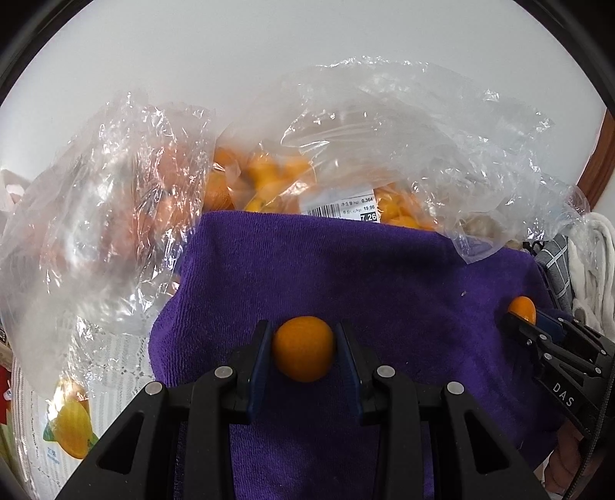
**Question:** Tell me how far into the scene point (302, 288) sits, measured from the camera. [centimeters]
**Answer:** 14.9cm

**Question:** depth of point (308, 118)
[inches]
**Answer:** 6.1in

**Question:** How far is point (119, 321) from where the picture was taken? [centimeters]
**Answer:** 12.3cm

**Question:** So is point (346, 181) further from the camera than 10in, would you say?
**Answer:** no

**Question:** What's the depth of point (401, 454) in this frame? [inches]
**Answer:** 1.6in

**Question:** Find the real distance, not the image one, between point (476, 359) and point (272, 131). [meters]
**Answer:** 0.233m

